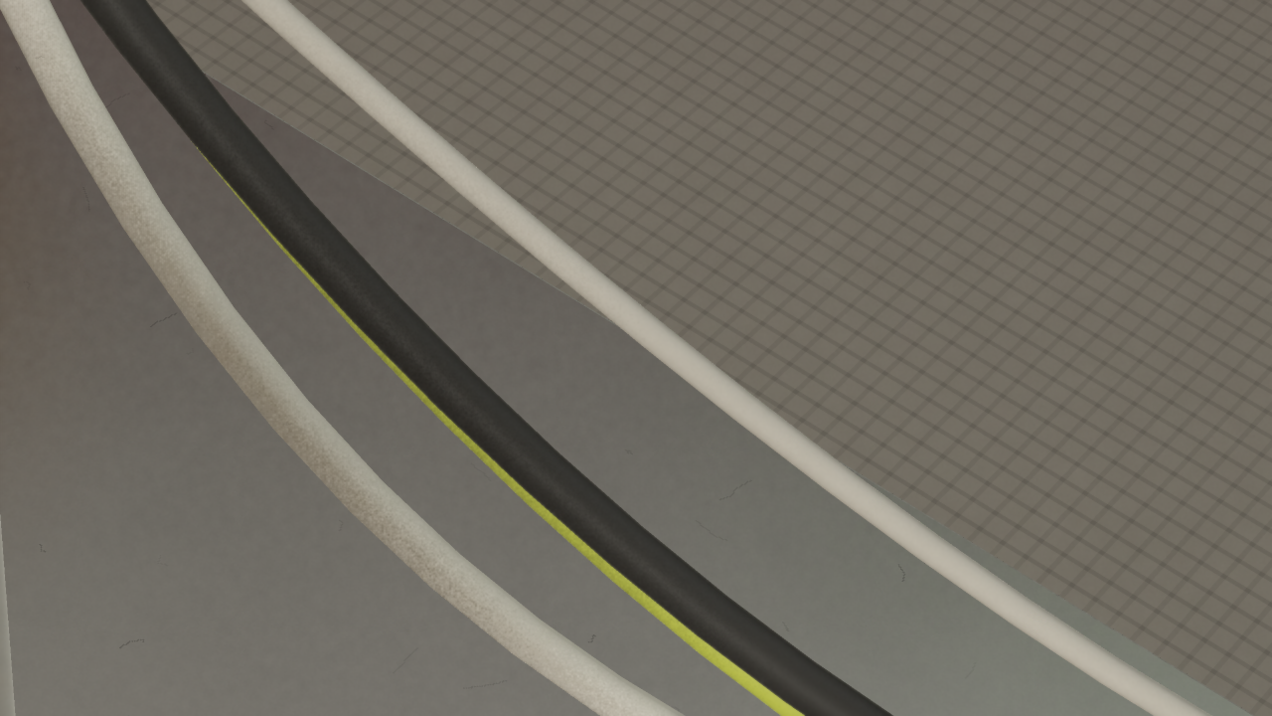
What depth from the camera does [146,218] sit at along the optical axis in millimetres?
605

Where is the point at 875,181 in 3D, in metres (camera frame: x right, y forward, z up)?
(0.139, 2.171, 0.102)

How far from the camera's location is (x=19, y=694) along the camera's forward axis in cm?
89.5

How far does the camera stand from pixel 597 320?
39.07 inches

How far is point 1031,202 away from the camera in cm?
216.9

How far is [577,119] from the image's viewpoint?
218.7cm

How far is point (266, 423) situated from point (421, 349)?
1.215ft

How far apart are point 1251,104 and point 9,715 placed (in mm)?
1600

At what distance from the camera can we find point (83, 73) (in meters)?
0.594

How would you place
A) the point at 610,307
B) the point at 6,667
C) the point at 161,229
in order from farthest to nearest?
the point at 6,667
the point at 161,229
the point at 610,307

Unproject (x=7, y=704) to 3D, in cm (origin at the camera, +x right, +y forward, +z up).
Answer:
(-12.3, 73.1, -6.8)

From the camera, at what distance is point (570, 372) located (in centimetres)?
97.9

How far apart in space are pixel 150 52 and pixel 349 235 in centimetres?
43.1

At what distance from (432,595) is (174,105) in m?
0.359

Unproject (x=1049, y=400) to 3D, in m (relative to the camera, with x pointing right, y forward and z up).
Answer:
(0.228, 2.064, -0.023)

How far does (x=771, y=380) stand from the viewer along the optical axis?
2.059 meters

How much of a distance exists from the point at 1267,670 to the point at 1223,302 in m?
0.265

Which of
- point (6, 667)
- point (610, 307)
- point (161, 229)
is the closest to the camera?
point (610, 307)

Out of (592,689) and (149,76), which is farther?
(592,689)

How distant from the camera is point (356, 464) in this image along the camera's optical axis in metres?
0.626

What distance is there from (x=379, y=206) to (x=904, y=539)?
46.4 cm
